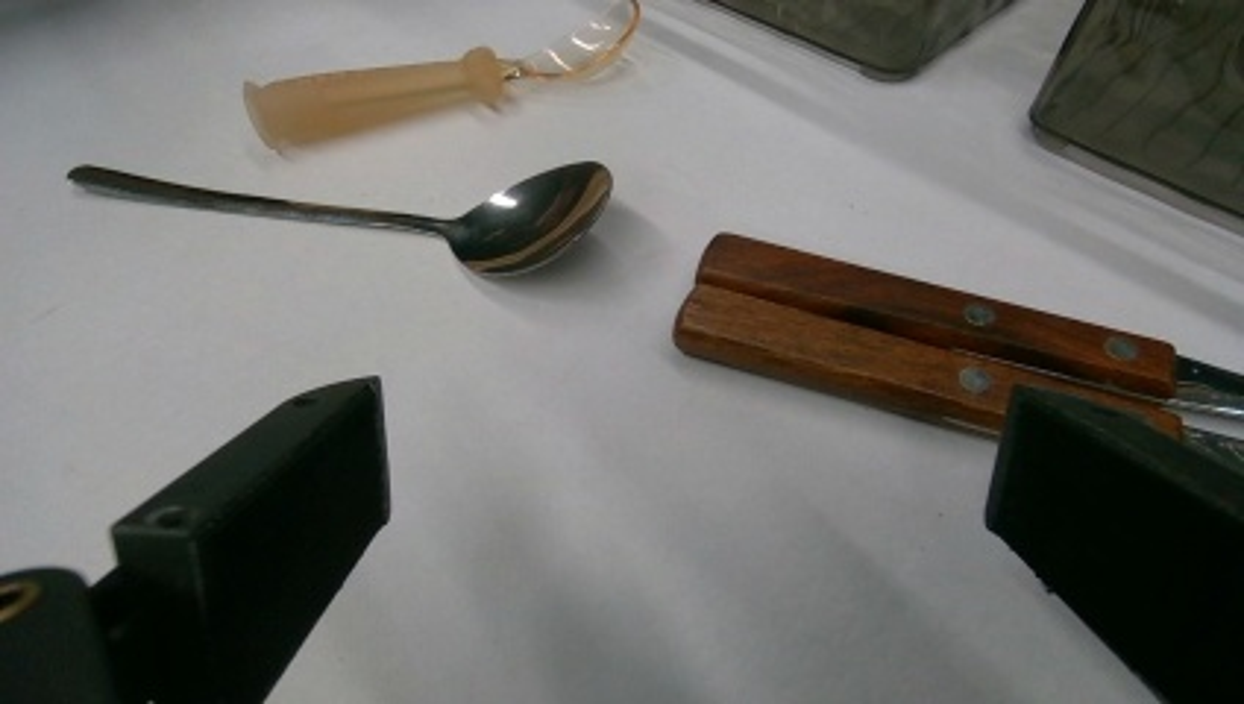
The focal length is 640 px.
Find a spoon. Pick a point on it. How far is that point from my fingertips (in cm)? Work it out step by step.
Where the fingertips would meet: at (671, 389), depth ≈ 11.2 cm
Spoon: at (309, 110), depth ≈ 19.8 cm
Forward = object depth - fingertip depth = 19.8 - 11.2 = 8.6 cm
Right of the fingertips ≈ -10.6 cm
Down from the fingertips ≈ -8.2 cm
Straight-line distance = √(forward² + right² + down²) = √(8.6² + (-10.6)² + (-8.2)²) = 15.9 cm
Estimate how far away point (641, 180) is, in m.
0.18
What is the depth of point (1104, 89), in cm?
15.8
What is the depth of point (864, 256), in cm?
15.8
